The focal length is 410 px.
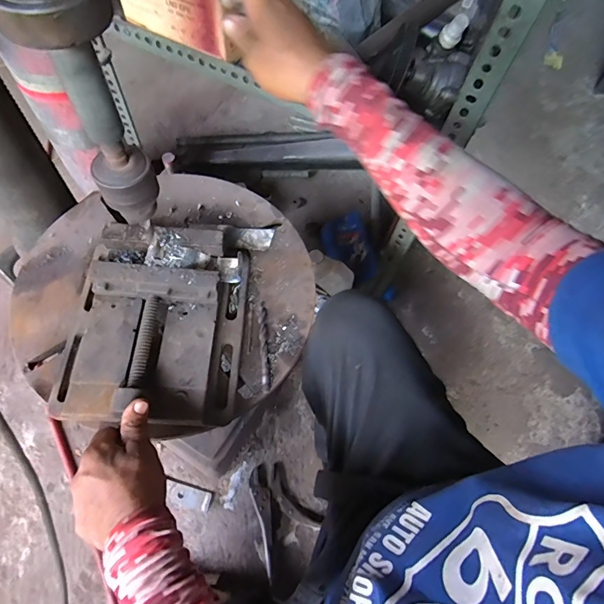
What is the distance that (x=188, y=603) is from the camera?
1.011 ft

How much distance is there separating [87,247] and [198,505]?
54.4 centimetres

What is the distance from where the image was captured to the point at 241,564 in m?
0.77

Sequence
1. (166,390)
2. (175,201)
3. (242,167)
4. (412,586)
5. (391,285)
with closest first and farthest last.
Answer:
(412,586), (166,390), (175,201), (391,285), (242,167)

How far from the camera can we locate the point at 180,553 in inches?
12.96

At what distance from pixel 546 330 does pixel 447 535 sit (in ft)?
0.61

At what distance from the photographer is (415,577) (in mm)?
329

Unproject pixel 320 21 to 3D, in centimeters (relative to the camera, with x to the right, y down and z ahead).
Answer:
(2.6, -39.6, 58.5)

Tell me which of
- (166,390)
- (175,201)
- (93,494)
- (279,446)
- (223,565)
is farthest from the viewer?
(279,446)

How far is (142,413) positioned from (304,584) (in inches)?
9.66

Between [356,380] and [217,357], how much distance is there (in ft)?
0.57

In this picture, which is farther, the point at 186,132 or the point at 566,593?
the point at 186,132

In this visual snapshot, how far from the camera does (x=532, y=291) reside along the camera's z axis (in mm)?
318

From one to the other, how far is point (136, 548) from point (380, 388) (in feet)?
0.95

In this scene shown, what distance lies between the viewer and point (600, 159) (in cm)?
132.0

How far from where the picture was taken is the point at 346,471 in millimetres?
477

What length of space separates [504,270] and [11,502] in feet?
3.12

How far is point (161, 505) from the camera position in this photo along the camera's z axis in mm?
355

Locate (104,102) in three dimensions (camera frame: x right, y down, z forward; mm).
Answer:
(-148, -149, 310)

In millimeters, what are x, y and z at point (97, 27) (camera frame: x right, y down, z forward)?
(-125, -168, 253)

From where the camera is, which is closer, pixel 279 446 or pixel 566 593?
pixel 566 593

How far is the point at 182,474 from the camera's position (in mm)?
836

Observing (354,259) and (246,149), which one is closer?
(354,259)
